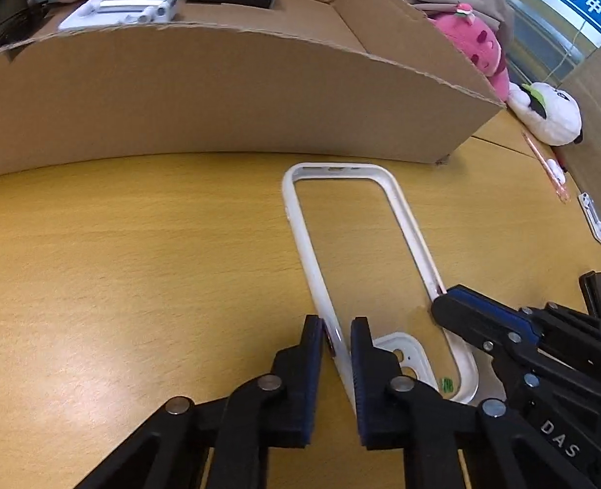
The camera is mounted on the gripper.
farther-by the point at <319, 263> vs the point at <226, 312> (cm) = 2.4
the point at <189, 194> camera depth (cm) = 15.0
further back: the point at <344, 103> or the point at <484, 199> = point at <484, 199>
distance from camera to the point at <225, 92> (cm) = 11.6
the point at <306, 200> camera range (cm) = 17.0
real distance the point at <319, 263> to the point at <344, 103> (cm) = 8.4
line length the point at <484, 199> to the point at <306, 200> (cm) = 18.5
